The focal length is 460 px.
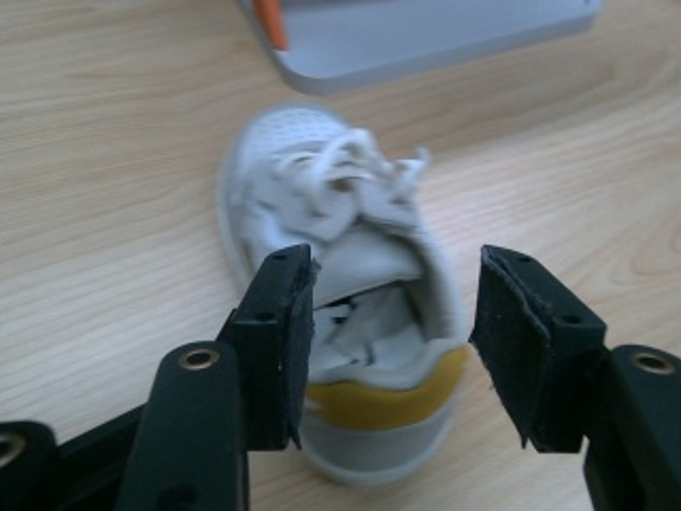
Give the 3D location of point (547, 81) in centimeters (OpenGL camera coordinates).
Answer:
(13.3, 11.1, -29.1)

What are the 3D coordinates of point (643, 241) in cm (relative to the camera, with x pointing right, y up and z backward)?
(15.6, 0.7, -23.3)

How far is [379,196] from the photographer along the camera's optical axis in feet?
0.51

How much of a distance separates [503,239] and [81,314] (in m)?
0.19

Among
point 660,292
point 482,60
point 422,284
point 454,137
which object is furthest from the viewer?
point 482,60

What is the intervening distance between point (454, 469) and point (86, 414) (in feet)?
0.45

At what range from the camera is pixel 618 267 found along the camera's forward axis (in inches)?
8.82

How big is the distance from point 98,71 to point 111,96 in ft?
0.07

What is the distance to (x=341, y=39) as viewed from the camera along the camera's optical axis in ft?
0.93

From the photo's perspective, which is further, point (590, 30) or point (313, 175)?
point (590, 30)

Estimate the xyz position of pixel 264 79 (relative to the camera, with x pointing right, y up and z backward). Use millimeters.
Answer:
(-44, 102, -269)

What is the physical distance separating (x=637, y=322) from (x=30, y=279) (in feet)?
0.88

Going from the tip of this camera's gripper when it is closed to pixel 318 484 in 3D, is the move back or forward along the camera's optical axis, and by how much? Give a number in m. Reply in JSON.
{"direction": "forward", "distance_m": 0.051}

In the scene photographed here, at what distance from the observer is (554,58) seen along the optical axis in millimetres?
304

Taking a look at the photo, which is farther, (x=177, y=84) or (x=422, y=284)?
(x=177, y=84)

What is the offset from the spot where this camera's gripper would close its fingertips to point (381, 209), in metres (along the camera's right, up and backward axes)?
(0.001, 0.022, -0.036)

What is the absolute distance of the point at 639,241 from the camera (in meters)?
0.23

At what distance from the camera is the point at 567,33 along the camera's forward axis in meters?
0.32

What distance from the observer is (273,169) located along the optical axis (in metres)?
0.17

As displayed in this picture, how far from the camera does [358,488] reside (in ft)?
0.54

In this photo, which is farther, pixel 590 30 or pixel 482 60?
pixel 590 30

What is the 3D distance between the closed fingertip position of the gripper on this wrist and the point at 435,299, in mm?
35

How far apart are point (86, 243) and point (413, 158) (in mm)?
164

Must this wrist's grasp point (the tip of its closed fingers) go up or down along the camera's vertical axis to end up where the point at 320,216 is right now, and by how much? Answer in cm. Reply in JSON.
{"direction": "up", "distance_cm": 2.0}

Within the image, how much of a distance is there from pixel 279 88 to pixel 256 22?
0.191ft

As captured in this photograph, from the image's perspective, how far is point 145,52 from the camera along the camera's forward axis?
27.1 centimetres

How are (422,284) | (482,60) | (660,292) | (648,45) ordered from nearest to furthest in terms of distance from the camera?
1. (422,284)
2. (660,292)
3. (482,60)
4. (648,45)
